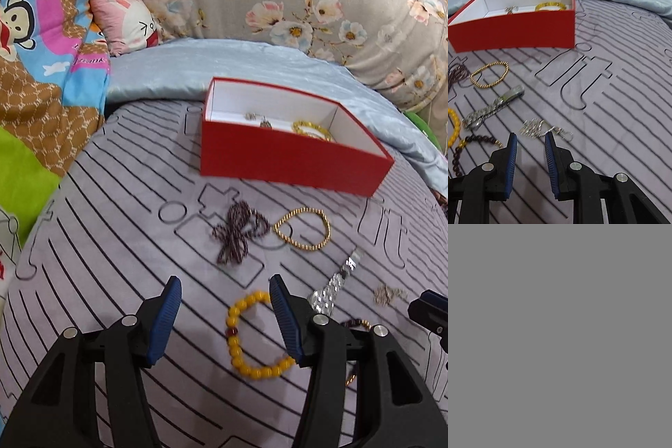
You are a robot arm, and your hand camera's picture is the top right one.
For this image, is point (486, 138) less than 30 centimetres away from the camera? yes
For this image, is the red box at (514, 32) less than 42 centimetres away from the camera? yes
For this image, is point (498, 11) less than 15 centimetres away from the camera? no
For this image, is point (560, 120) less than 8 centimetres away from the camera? no
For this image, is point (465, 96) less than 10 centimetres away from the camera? no
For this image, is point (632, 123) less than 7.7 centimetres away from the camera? no
